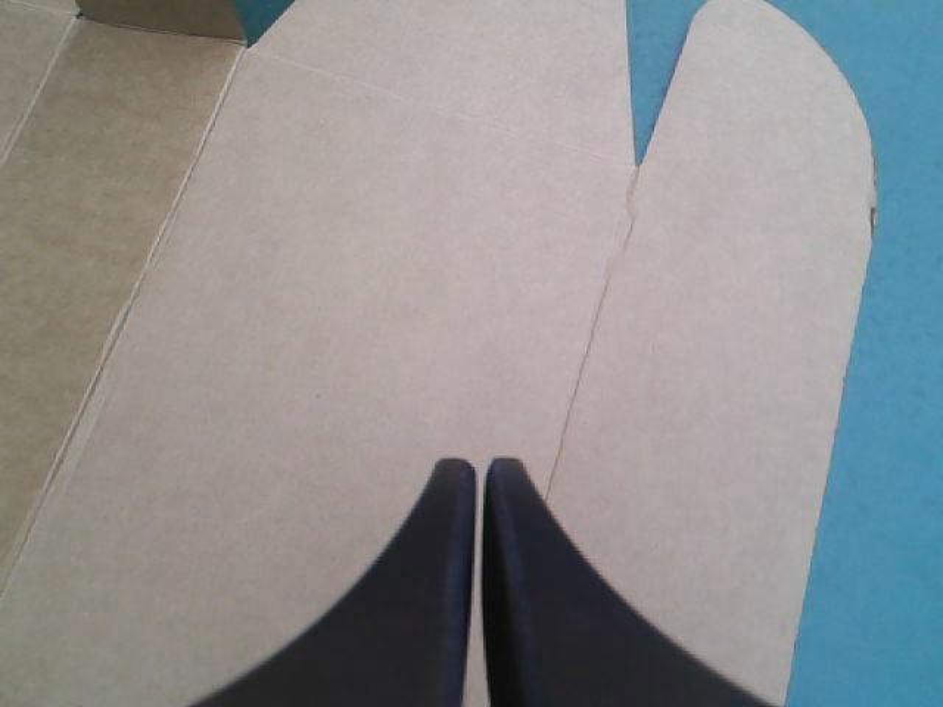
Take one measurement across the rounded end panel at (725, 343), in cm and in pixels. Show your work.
True size ~ 9.7 cm
Endpoints: (601, 320), (846, 366)
Size in the image = sqrt((846 - 601)**2 + (366 - 320)**2) = 249 px
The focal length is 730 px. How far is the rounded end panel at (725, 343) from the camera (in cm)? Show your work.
Distance from the camera = focal length * true size / size in the image = 730 * 9.7 / 249 = 28.4 cm
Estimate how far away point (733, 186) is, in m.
0.312
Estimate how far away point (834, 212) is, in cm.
30.8
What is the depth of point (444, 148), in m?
0.322
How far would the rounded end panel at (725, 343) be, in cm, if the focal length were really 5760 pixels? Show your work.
Distance from the camera = focal length * true size / size in the image = 5760 * 9.7 / 249 = 224.4 cm
